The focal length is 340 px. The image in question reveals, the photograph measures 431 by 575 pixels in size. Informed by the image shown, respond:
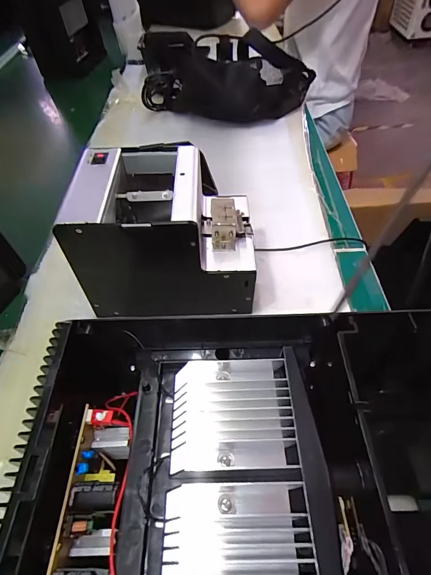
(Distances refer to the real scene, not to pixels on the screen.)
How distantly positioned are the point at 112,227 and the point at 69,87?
2.964ft

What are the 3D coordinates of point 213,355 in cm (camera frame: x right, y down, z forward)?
(-0.2, 5.1, 25.4)

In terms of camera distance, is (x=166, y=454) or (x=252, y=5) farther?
(x=252, y=5)

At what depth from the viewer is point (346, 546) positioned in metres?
0.201

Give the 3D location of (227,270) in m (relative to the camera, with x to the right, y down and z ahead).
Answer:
(0.012, -0.017, 0.340)

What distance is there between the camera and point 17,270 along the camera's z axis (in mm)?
435

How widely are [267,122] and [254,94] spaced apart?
2.19 inches

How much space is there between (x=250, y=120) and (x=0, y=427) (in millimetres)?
649

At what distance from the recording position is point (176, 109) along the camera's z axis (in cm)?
71.8

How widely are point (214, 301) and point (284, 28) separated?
898mm

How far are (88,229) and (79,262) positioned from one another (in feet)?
0.146

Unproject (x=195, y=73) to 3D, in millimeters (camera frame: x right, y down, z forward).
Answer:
(-38, -404, 636)

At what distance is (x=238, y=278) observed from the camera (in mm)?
343

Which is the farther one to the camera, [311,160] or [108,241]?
[311,160]

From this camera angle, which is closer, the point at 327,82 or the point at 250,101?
the point at 250,101

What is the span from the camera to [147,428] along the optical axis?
8.72 inches

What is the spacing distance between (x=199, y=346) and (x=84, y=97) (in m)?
1.024

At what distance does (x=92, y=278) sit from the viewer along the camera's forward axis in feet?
1.097

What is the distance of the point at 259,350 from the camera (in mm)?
255

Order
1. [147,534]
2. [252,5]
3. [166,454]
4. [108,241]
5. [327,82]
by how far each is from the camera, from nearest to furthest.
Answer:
[147,534], [166,454], [108,241], [252,5], [327,82]

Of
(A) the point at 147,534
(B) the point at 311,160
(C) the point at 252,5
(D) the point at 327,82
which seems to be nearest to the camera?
(A) the point at 147,534

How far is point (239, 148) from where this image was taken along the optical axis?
62.5 cm

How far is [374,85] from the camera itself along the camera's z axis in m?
2.332
